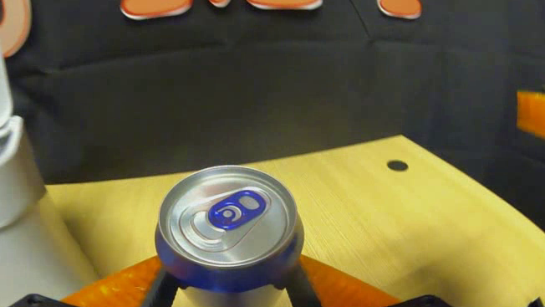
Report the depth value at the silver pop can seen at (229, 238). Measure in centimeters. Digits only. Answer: 9.6
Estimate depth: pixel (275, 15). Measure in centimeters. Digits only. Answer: 42.3
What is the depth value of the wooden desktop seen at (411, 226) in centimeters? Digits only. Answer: 38.0
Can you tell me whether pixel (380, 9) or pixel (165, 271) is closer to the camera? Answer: pixel (165, 271)
